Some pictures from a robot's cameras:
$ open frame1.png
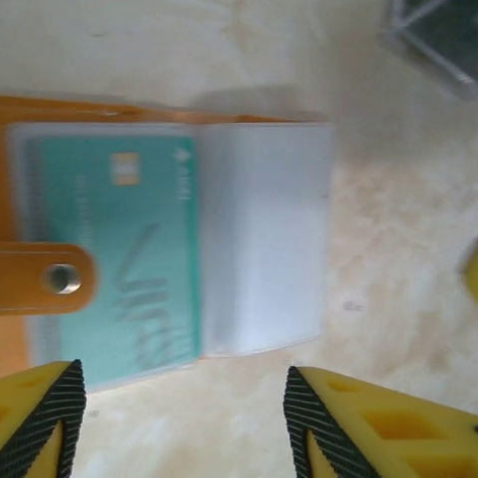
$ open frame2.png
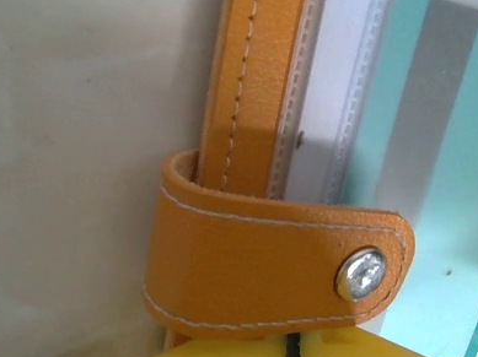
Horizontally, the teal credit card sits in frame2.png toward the right.
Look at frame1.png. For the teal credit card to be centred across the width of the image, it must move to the right.
